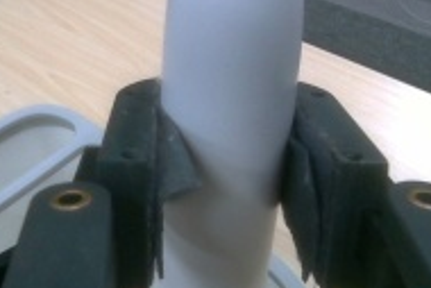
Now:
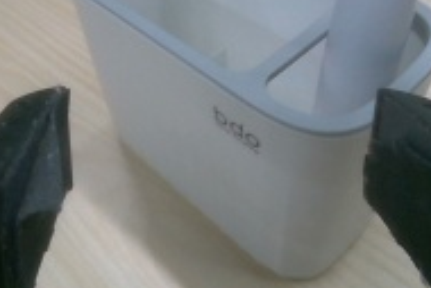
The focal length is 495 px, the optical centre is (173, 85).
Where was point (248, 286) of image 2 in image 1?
out of view
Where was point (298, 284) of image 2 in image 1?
out of view
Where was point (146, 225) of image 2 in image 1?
out of view
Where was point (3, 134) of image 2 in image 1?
on the gripper
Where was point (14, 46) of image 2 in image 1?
out of view
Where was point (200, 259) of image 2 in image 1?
out of view
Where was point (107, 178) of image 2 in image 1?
out of view
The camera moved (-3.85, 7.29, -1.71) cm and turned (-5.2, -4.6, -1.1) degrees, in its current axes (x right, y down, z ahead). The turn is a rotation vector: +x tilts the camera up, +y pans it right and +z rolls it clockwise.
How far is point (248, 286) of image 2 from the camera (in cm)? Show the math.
In image 1: out of view, so can't triangulate
Depth: about 22.2 cm
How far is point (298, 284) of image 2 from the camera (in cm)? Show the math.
In image 1: out of view, so can't triangulate
Depth: about 22.1 cm
